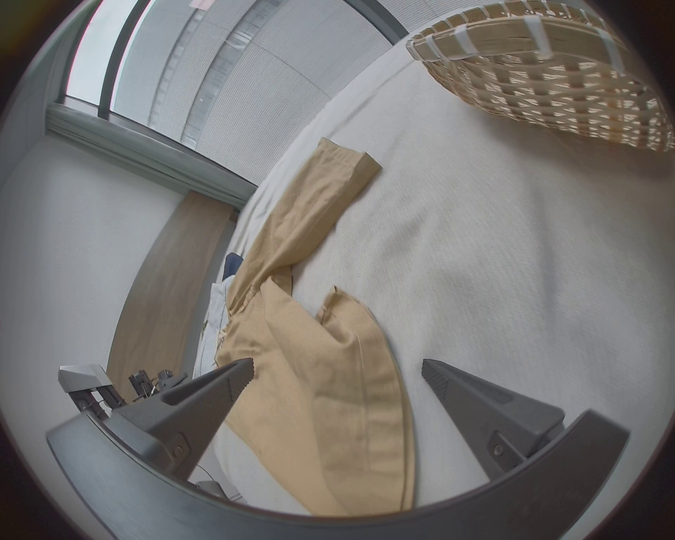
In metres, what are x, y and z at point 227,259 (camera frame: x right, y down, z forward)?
(-0.412, -0.045, 0.630)

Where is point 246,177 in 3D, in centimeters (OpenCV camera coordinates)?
(-68.9, -72.1, 121.6)

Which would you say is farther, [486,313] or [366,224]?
[366,224]

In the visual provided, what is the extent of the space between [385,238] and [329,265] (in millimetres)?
72

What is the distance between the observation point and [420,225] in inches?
4.89

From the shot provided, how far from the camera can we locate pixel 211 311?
55.3 cm

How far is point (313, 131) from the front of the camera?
0.59 meters

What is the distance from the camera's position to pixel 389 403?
0.09m

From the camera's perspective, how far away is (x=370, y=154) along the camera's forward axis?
8.50 inches

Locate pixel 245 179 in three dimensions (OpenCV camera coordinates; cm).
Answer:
(-70.3, -71.0, 122.7)

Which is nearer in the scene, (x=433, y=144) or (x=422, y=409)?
(x=422, y=409)

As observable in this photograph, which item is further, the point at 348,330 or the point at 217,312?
the point at 217,312

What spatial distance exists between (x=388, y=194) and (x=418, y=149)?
5.8 cm

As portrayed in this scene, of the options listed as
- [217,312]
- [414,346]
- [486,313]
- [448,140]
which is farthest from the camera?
[217,312]

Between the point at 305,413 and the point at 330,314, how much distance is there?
10.0cm

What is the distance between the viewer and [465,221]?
3.83 inches

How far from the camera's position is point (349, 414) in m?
0.11

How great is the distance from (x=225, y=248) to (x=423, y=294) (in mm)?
1353

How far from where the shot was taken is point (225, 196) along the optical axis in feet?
3.98

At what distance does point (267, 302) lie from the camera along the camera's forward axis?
198mm

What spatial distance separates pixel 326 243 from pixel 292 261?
0.195 feet

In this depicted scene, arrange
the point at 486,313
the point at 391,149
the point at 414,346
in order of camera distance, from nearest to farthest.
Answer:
the point at 486,313 → the point at 414,346 → the point at 391,149

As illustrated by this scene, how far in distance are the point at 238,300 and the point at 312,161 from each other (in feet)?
1.09
